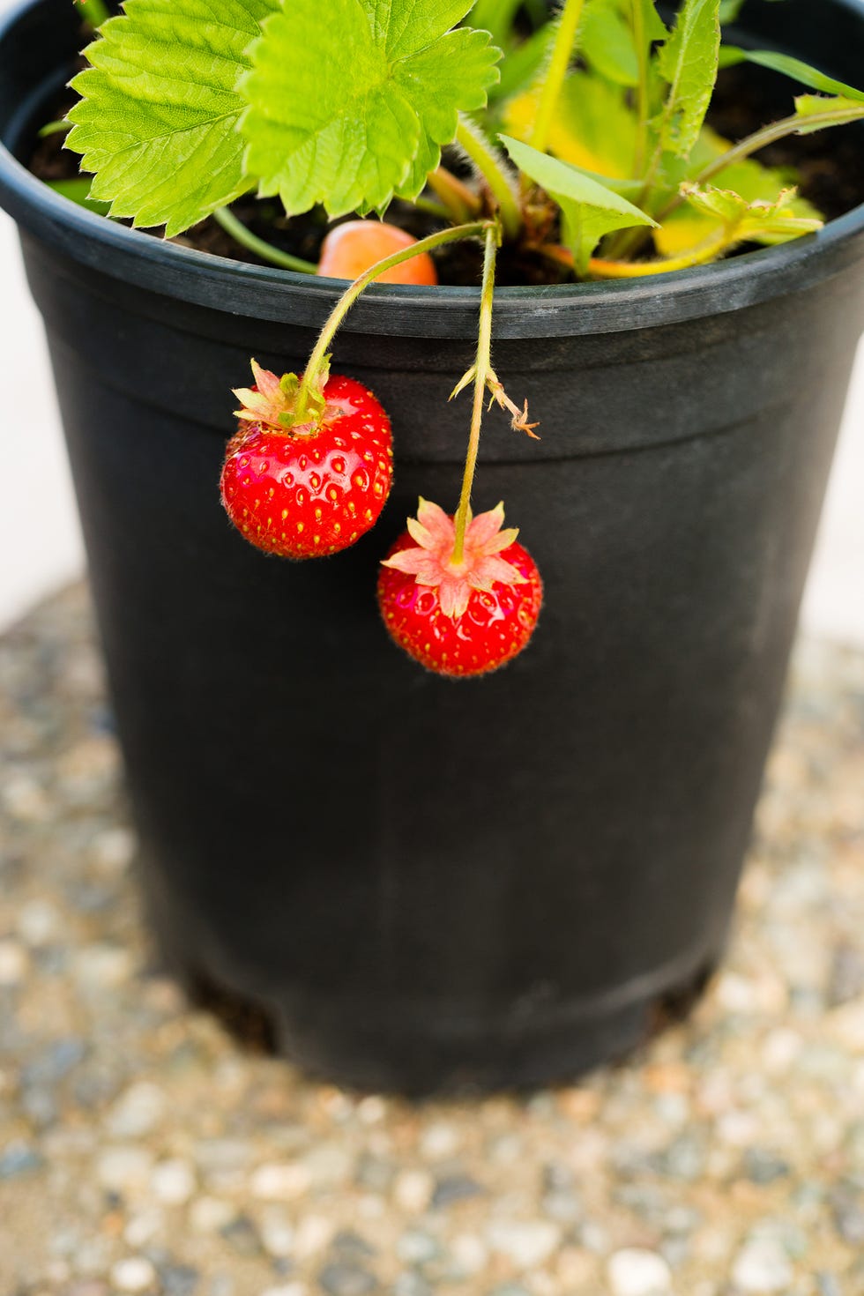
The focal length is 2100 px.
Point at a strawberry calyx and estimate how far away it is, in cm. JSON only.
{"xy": [471, 562], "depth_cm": 36.1}
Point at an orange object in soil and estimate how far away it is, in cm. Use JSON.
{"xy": [369, 250], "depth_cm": 42.1}
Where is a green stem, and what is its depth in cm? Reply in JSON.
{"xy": [478, 383], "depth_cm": 34.1}
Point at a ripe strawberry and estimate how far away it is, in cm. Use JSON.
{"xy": [306, 466], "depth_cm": 34.2}
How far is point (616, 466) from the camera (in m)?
0.405
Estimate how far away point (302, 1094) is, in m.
0.545
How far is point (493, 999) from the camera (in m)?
0.514
